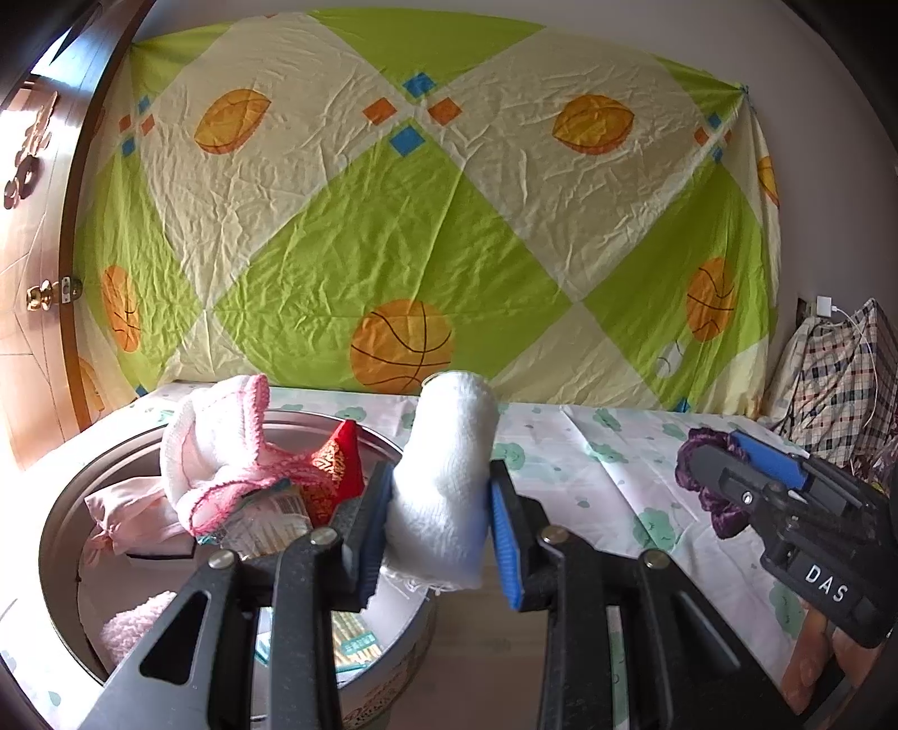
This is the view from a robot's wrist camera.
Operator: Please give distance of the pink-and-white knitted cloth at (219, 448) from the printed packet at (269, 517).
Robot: 53 millimeters
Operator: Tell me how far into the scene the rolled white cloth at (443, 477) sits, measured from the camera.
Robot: 103 millimeters
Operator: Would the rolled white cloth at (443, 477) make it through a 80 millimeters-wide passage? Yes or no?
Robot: yes
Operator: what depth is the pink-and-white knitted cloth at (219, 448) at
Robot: 170 millimeters
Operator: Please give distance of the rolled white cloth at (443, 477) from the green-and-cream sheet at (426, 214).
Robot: 396 millimeters
